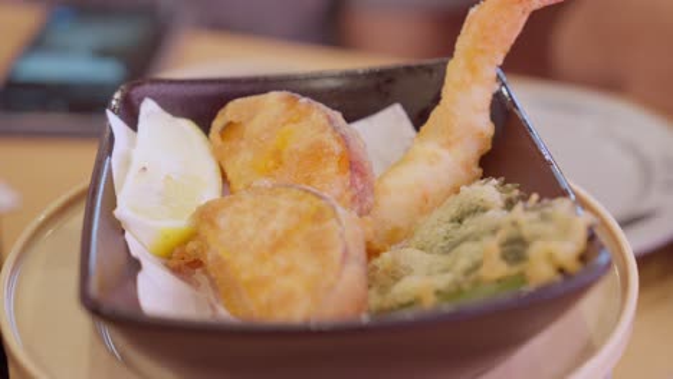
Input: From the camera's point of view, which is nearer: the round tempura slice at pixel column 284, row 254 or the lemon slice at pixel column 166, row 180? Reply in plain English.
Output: Of the round tempura slice at pixel column 284, row 254 and the lemon slice at pixel column 166, row 180, the camera is closer to the round tempura slice.
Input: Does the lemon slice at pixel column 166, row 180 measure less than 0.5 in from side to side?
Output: no
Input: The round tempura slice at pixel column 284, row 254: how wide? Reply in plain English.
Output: In reality, the round tempura slice at pixel column 284, row 254 is 2.1 in wide.
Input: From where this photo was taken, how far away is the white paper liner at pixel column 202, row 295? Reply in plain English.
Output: The white paper liner at pixel column 202, row 295 is at a depth of 15.5 in.
